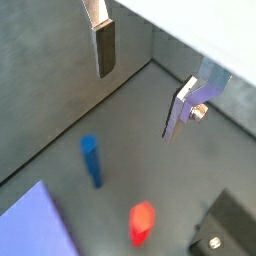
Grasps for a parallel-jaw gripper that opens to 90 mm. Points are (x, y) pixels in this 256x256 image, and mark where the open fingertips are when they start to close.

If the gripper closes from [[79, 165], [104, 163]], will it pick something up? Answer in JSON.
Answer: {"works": true}

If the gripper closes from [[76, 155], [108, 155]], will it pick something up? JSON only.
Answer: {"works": true}

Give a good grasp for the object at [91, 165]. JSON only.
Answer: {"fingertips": [[77, 165], [106, 152]]}

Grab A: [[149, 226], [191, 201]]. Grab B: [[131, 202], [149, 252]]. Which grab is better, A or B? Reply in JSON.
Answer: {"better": "B", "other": "finger_hits_object"}

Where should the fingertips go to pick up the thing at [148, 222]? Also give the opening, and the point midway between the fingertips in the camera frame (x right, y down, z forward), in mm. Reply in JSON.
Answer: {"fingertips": [[122, 217], [157, 235]], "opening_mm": 43, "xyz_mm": [17, 86, 185]}

